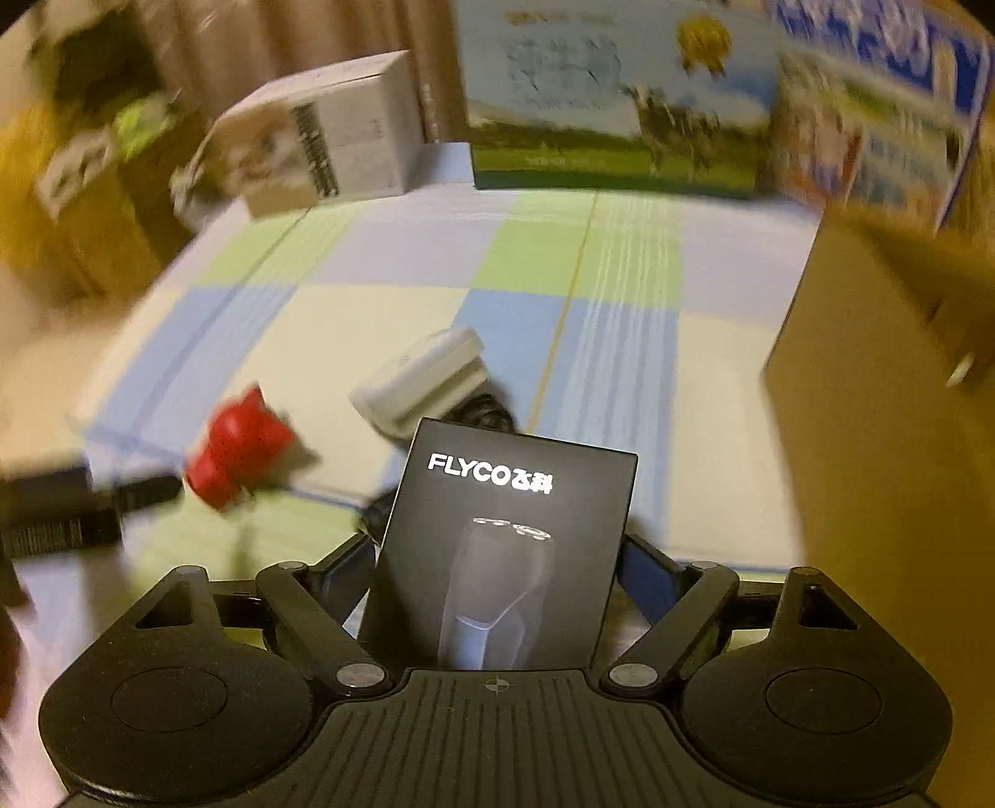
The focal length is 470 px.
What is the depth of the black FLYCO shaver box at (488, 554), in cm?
13.1
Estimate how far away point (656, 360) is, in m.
0.27
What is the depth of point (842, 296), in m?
0.15
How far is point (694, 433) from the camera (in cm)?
23.7
